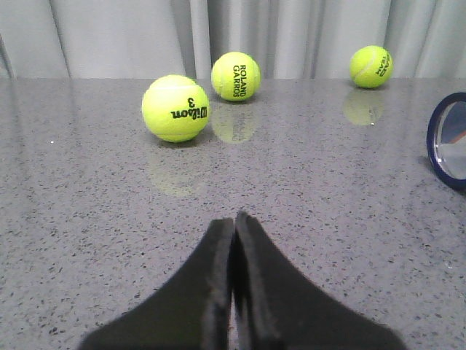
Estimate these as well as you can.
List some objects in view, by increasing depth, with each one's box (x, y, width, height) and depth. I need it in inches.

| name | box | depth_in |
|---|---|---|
| yellow tennis ball | [141, 75, 69, 67] | 13.4 |
| yellow tennis ball | [211, 52, 50, 49] | 18.8 |
| yellow tennis ball | [350, 45, 43, 43] | 21.7 |

